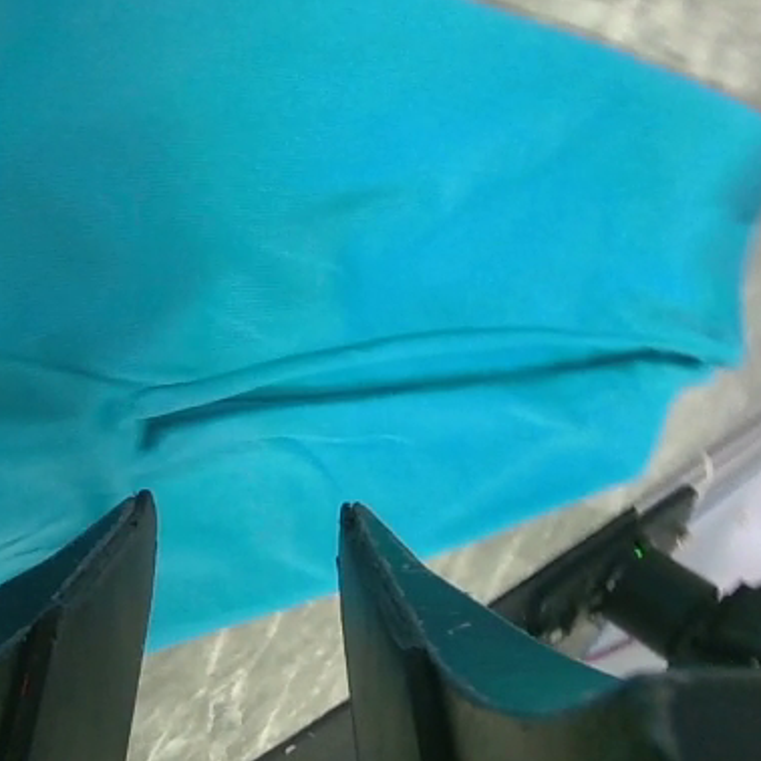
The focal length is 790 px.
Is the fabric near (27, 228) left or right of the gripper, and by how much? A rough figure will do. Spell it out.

left: five centimetres

